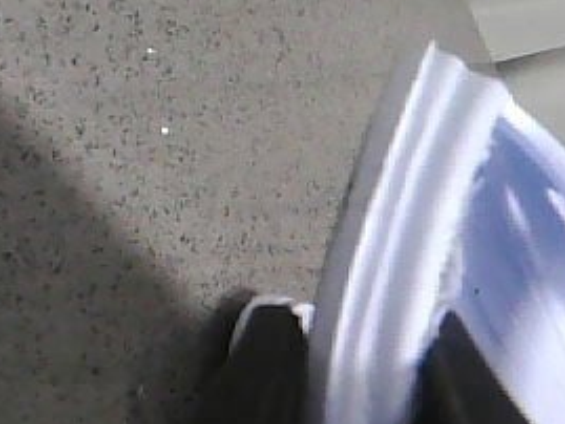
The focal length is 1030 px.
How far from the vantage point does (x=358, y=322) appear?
0.10m

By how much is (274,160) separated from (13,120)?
0.530 feet

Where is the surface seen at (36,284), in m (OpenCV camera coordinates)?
(-0.066, 0.019, 0.290)

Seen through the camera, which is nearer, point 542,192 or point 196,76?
point 542,192

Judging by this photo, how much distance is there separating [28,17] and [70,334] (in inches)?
3.54

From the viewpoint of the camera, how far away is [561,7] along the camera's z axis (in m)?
0.76

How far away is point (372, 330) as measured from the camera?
0.326 ft

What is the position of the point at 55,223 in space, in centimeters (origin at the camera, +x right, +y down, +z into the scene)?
(-6.3, 0.3, 29.9)

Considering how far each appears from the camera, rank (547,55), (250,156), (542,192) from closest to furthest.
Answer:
1. (542,192)
2. (250,156)
3. (547,55)

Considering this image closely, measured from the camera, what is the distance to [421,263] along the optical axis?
10.2 centimetres

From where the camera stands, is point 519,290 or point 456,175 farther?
point 519,290

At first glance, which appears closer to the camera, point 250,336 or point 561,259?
point 250,336

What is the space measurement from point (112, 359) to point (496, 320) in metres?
0.18

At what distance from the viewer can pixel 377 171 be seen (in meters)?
0.11

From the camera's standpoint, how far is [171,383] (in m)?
0.35

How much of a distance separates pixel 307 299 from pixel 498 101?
33.5cm

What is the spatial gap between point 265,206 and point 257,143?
1.01 inches

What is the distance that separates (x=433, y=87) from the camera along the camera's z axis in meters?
0.12

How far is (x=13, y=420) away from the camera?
279mm

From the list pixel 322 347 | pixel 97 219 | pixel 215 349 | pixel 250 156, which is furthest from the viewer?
pixel 250 156

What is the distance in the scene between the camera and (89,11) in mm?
320

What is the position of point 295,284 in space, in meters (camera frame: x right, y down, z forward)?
(0.006, 0.030, 0.441)

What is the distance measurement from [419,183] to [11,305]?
0.19 meters
